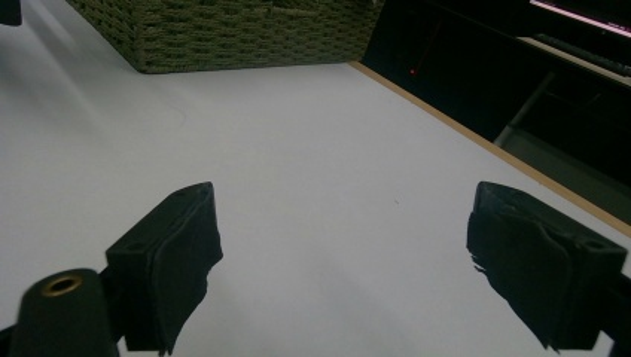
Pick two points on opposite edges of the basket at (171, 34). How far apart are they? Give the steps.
Physical size ~ 36.7 cm
Edge pixels: (103, 36), (369, 36)
Size in the image = 369 - 103 = 266 px
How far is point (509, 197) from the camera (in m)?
0.084
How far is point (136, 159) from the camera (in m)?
0.223
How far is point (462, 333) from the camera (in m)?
0.194
